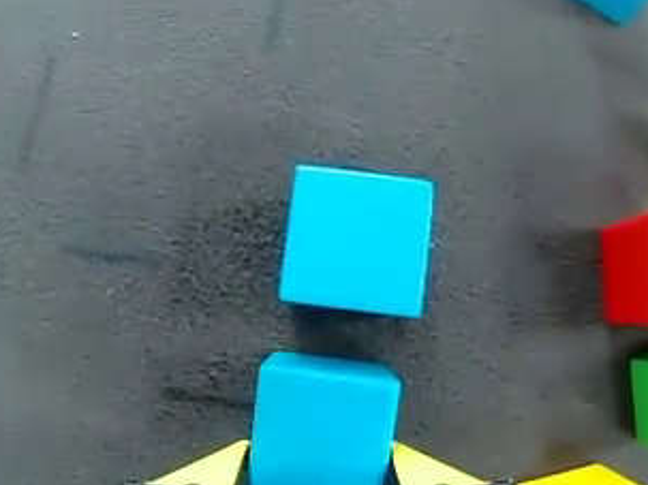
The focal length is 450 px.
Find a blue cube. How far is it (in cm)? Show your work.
Location: (326, 428)
Edge pixels: (253, 424), (391, 442)
Size in pixels = √((391 − 253)² + (442 − 424)²) = 139 px
True size ≈ 3.0 cm
Distance = focal length × true size ÷ size in pixels = 450 × 3.0 ÷ 139 = 9.7 cm
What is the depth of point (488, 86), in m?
0.13
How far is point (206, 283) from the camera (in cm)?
12.8
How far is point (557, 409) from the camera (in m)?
0.12
